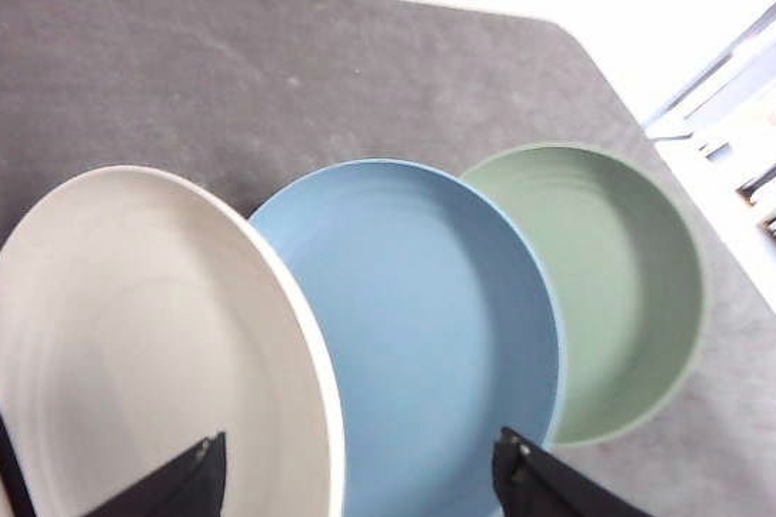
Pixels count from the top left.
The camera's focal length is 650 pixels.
- lateral delta fingertips to the sage-green plate located at (616, 249)
A. 16.4 cm to the right B. 16.4 cm to the left
- A. 16.4 cm to the right
- Check whether the blue plate located at (426, 290) sits less than 9 cm away from the jaw tips.
A. No B. Yes
- A. No
- Need depth of the sage-green plate located at (616, 249) from the camera.
A. 80.7 cm B. 42.1 cm C. 22.0 cm
- B. 42.1 cm
